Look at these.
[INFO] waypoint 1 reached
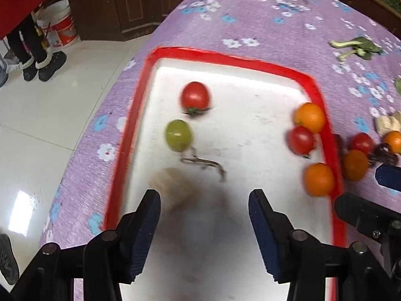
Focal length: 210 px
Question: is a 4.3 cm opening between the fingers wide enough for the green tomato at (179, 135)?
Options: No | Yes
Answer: Yes

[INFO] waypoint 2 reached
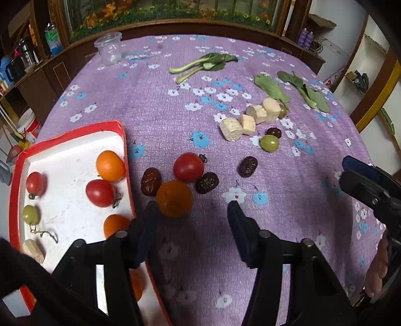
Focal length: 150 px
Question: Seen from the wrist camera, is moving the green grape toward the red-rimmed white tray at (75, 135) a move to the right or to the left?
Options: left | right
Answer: left

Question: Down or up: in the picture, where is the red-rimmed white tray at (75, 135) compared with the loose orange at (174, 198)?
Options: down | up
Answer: up

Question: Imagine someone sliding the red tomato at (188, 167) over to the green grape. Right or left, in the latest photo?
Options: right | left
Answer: right

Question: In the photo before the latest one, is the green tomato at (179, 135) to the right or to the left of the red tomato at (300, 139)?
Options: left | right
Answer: left

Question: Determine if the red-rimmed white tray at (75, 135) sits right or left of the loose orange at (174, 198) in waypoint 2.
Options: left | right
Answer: left

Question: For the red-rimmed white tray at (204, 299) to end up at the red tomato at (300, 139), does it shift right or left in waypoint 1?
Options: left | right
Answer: right

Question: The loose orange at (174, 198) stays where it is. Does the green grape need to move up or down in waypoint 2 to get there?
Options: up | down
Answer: down

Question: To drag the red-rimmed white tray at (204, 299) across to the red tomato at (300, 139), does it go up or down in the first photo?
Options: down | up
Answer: up

